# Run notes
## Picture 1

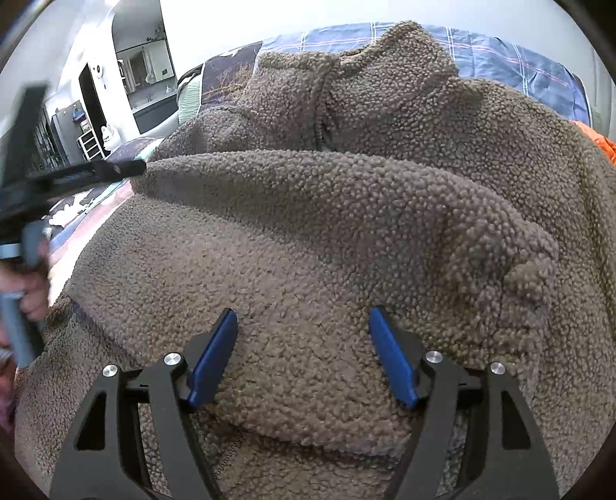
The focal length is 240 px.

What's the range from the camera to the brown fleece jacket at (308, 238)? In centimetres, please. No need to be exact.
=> Maybe 14 cm.
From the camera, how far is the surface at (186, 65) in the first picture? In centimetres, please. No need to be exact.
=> It's roughly 114 cm from the lens.
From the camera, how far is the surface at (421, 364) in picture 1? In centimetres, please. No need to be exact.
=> Roughly 7 cm.
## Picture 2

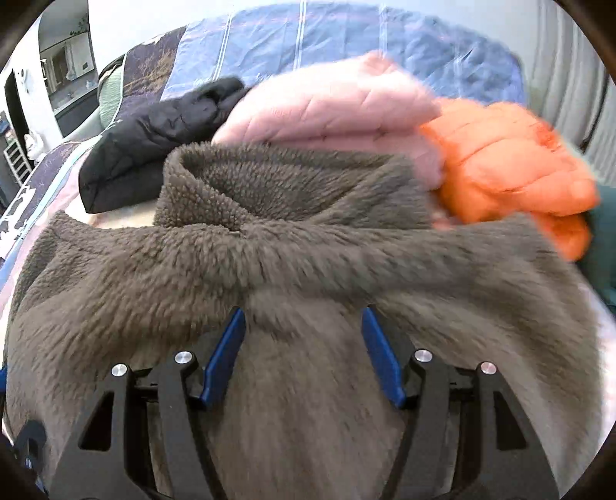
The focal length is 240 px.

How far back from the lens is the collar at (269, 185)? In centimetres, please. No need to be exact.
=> Roughly 17 cm from the viewpoint.
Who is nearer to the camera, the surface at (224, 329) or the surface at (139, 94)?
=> The surface at (224, 329) is closer.
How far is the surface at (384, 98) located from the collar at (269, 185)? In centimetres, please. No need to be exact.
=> Close to 12 cm.
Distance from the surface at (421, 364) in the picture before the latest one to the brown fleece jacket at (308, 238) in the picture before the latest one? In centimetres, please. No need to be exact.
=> I get 10 cm.
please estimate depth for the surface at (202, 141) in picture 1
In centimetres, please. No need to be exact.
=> The camera is 23 cm from the surface at (202, 141) in picture 1.
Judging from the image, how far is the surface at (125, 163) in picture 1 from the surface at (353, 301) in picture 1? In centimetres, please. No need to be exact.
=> About 22 cm.
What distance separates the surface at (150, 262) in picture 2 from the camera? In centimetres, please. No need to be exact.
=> I'd estimate 10 cm.
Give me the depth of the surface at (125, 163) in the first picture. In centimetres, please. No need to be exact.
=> Close to 16 cm.
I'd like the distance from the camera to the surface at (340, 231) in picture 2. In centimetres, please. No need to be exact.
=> I'd estimate 12 cm.
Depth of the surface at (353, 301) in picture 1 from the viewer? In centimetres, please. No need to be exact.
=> That's 12 cm.
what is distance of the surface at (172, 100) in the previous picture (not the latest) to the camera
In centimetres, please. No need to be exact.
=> It's roughly 232 cm from the lens.
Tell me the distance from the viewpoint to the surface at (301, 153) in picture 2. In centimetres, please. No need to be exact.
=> 17 cm from the camera.
